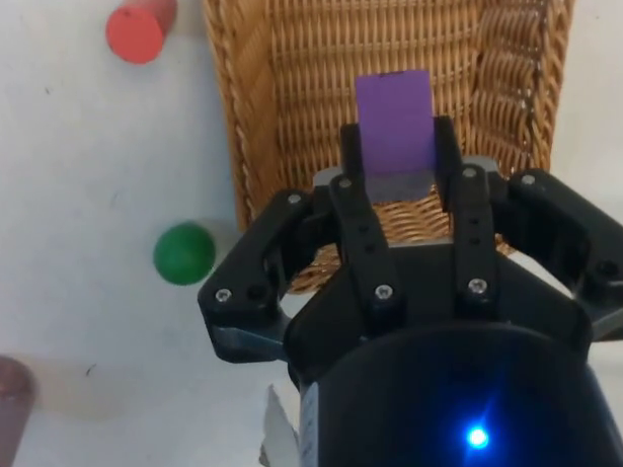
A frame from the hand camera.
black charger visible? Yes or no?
no

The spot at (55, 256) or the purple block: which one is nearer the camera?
purple block

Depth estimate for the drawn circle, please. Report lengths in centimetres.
not in frame

